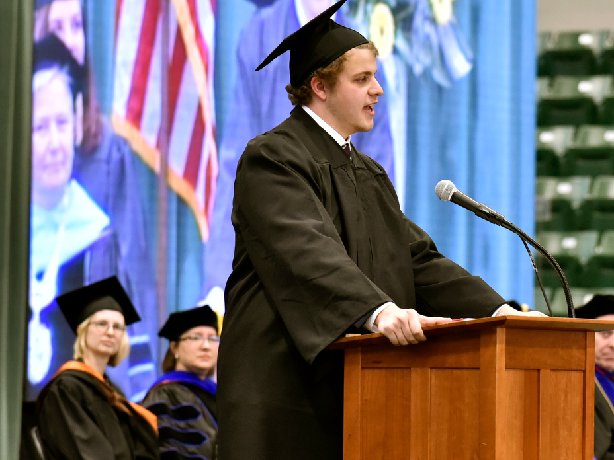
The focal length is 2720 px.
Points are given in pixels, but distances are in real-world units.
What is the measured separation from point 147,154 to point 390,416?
7.38 meters

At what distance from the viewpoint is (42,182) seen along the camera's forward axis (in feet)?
39.4

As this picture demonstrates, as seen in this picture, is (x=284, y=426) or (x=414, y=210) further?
(x=414, y=210)

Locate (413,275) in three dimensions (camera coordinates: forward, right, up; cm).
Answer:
(627, 25, -10)

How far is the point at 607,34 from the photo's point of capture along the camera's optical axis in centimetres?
2737

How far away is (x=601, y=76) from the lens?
86.9ft

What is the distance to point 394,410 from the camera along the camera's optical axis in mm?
5167

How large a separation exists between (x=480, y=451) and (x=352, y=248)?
1247 millimetres

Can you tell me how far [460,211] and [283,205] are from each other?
10.6 m

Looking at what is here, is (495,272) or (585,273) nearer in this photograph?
(495,272)

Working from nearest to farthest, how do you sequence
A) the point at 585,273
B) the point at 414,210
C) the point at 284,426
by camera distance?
the point at 284,426 < the point at 414,210 < the point at 585,273

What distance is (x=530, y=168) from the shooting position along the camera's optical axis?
17.0 meters

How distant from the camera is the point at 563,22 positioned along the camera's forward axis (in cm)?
2886

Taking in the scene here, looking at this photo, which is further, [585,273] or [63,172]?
[585,273]

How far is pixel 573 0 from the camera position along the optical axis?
94.7 feet

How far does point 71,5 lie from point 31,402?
1.79 m

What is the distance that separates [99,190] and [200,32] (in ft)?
3.80

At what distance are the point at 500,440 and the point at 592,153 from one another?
19.5 metres

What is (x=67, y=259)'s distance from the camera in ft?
39.3

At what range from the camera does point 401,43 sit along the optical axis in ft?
50.8

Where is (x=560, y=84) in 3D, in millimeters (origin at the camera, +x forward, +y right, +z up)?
(26070, 2430, 1402)

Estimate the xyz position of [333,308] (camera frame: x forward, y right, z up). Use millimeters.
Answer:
(5344, 51, -155)

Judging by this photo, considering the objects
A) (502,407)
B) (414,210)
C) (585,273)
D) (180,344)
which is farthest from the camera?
(585,273)
